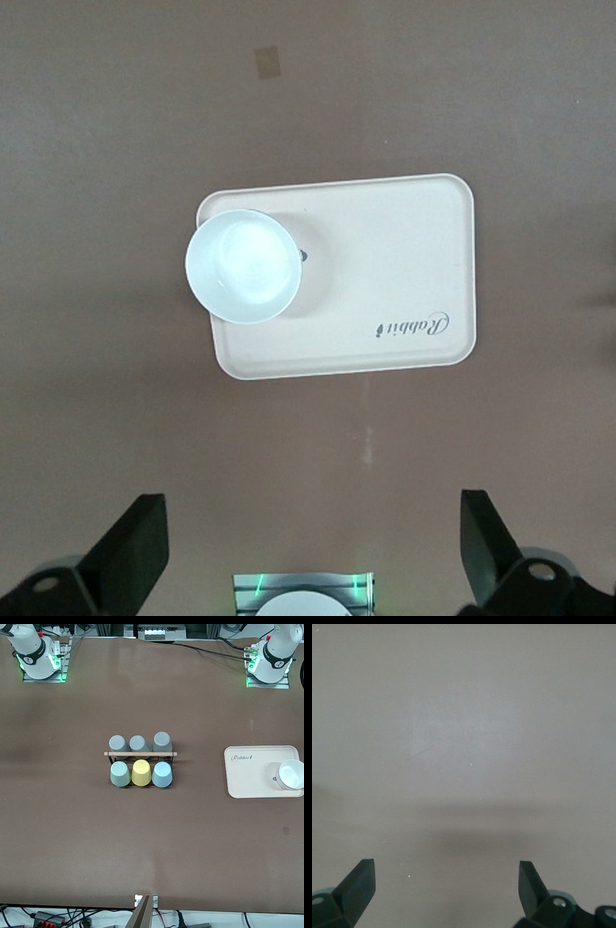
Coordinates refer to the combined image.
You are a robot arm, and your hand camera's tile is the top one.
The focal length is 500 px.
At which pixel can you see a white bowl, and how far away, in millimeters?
[242, 267], 561 millimeters

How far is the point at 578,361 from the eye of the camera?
1.888ft

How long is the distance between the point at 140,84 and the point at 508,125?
0.396m

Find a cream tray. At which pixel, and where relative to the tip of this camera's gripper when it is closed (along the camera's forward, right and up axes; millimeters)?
(369,269), offset (403, 69, 107)

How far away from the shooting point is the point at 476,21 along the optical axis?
1.643 ft

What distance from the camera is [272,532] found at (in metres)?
0.658

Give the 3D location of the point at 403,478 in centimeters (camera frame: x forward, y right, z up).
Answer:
(62.7, 12.3, -22.0)

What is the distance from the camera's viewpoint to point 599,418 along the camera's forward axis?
590mm

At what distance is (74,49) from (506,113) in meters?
0.461

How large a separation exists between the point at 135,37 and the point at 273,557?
645mm

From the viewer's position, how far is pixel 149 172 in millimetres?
563

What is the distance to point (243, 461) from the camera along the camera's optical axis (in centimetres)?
63.7

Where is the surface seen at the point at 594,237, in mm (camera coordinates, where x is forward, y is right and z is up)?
(541, 327, 81)

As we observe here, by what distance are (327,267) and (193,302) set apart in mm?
163

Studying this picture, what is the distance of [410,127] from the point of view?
0.530 meters

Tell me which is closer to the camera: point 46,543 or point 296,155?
point 296,155

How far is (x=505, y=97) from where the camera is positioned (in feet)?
1.692

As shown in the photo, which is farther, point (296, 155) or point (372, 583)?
point (372, 583)

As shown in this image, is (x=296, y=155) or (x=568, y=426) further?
(x=568, y=426)
